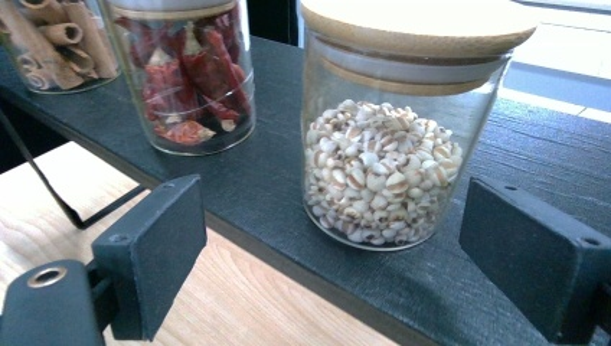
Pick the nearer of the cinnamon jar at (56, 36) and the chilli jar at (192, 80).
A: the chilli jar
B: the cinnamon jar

A: the chilli jar

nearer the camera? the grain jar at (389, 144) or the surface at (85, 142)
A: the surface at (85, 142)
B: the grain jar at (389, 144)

B: the grain jar at (389, 144)

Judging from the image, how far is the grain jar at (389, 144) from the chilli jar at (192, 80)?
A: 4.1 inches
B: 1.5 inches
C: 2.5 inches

A: 4.1 inches

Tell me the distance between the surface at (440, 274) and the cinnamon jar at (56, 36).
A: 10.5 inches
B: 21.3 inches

A: 10.5 inches

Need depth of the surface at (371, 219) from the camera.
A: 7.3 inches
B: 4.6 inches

B: 4.6 inches

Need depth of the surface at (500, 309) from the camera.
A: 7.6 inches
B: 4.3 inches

B: 4.3 inches

